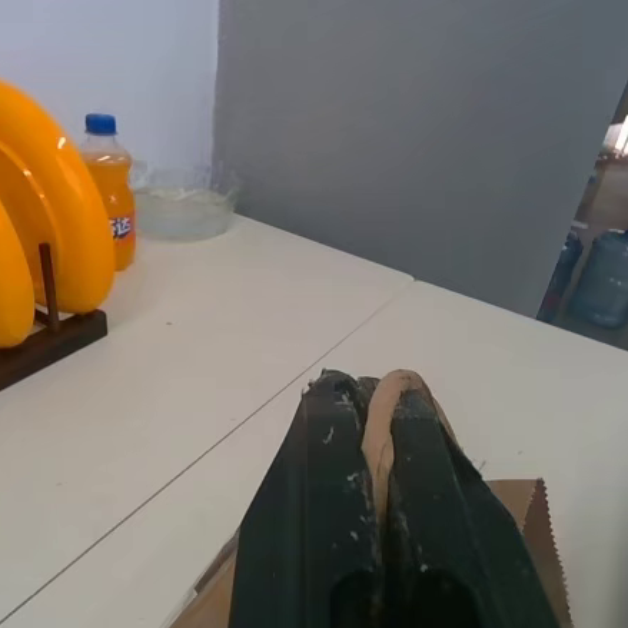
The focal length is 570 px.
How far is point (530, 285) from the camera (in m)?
0.771
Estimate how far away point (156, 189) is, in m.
0.766
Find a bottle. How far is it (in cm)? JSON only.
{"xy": [109, 163], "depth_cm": 55.0}
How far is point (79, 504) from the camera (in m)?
0.341
